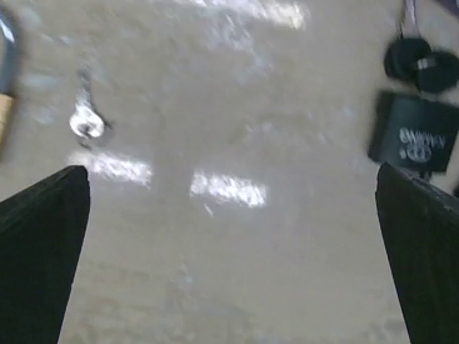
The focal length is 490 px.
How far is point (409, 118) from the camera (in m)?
0.314
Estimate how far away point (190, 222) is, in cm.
33.8
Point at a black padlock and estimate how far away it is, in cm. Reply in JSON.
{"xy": [417, 130], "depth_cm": 31.6}
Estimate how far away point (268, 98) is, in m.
0.329
